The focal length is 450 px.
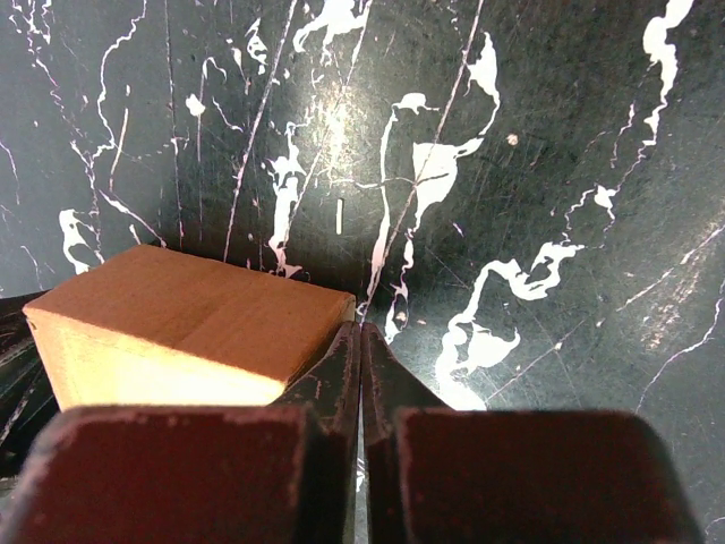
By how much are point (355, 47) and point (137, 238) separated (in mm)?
117

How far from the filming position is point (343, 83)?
0.407 feet

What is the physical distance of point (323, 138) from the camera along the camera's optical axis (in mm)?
133

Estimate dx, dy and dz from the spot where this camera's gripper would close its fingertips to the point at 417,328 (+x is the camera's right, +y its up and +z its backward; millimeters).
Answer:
(19, 2, -5)

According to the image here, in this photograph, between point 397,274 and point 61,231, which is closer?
point 397,274

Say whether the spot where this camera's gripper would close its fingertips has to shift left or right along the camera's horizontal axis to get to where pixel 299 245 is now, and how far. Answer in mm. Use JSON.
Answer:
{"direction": "left", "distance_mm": 22}

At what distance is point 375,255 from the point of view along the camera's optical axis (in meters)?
0.146

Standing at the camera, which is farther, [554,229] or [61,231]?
[61,231]

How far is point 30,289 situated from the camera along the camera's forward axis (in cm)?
21.9

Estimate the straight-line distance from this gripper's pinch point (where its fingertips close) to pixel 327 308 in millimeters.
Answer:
15

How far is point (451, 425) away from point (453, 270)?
10.9cm

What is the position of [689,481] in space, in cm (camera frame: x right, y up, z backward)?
(10.8, -6.8, -14.7)

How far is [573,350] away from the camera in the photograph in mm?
139

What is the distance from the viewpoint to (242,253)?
0.164 metres

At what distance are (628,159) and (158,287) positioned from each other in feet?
0.476

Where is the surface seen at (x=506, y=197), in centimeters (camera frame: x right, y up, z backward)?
(3.9, 2.2, -12.4)

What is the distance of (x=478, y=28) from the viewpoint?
108 millimetres

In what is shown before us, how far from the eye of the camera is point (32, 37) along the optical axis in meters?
0.151

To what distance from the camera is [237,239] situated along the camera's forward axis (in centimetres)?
16.2

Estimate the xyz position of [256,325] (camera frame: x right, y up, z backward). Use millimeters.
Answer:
(-33, -15, -133)

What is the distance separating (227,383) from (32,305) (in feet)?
0.237

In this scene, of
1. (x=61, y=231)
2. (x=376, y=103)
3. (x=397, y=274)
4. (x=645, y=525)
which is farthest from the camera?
(x=61, y=231)

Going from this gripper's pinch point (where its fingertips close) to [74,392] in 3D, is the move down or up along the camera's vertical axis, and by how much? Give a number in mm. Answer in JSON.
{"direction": "down", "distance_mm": 21}

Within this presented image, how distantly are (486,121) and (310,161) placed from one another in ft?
0.176

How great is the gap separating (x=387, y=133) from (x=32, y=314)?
0.400ft

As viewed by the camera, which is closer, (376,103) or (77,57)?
(376,103)

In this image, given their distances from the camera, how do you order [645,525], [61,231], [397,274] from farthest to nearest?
[61,231] → [397,274] → [645,525]
